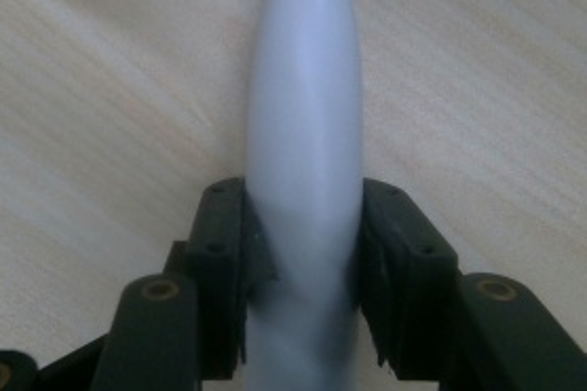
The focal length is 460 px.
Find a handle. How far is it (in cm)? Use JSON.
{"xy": [307, 89], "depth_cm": 8.3}
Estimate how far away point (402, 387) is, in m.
0.103
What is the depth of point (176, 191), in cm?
11.3
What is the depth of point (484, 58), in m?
0.111
